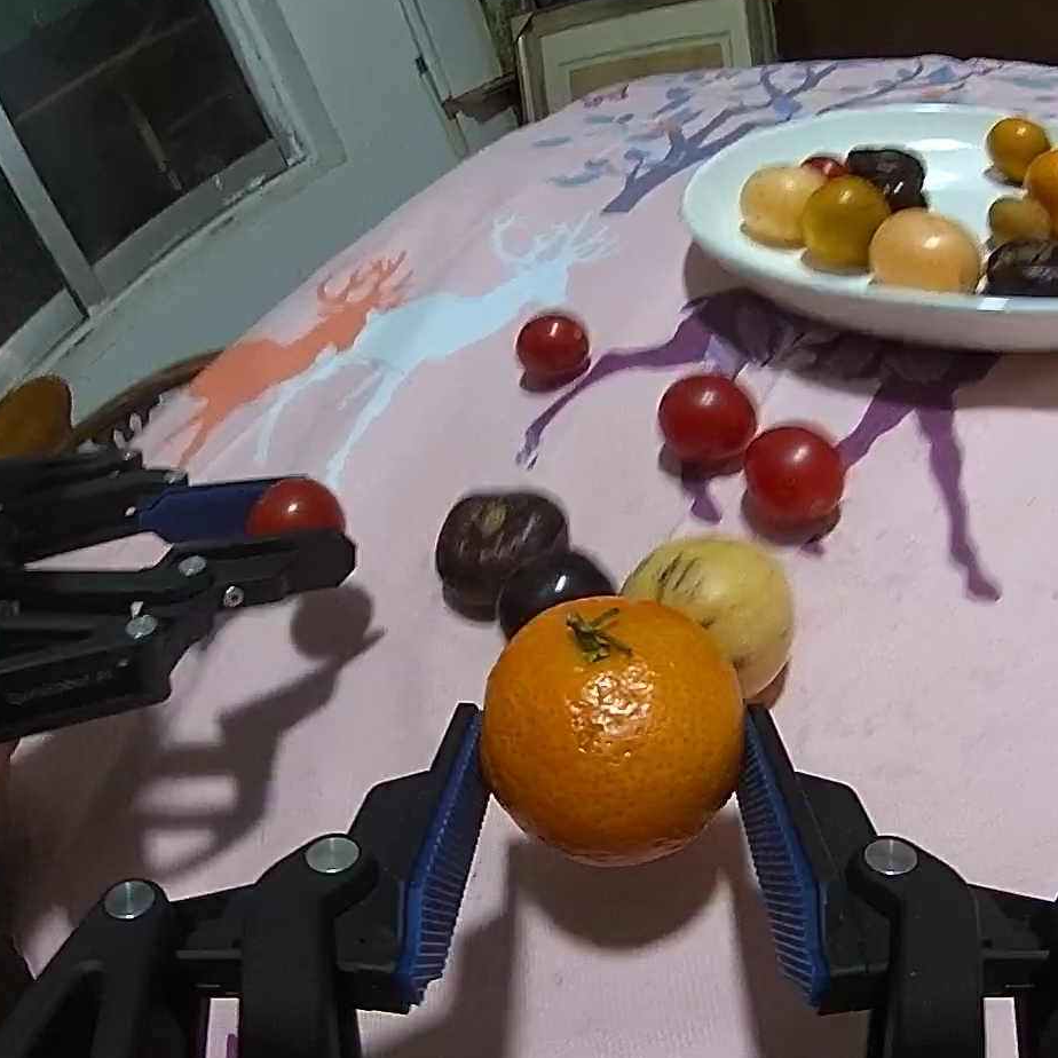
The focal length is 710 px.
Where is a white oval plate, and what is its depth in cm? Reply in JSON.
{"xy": [950, 133], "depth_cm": 32.8}
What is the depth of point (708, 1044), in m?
0.113
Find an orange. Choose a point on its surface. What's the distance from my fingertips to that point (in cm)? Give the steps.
Where the fingertips would meet: at (622, 739), depth ≈ 12.9 cm
Orange: at (613, 707), depth ≈ 10.0 cm
Forward = object depth - fingertip depth = 10.0 - 12.9 = -2.9 cm
Right of the fingertips ≈ -0.2 cm
Down from the fingertips ≈ -1.3 cm
Straight-line distance = √(forward² + right² + down²) = √((-2.9)² + (-0.2)² + (-1.3)²) = 3.2 cm
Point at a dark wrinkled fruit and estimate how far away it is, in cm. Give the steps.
Position in the image: (492, 531)
Edge pixels: (444, 586), (542, 496)
Apparent size = √((542 - 444)² + (586 - 496)²) = 133 px
Physical size ≈ 4.0 cm
Depth = focal length · physical size / apparent size = 710 · 4.0 / 133 = 21.4 cm
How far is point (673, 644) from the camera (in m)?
0.109
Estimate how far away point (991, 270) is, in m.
0.221
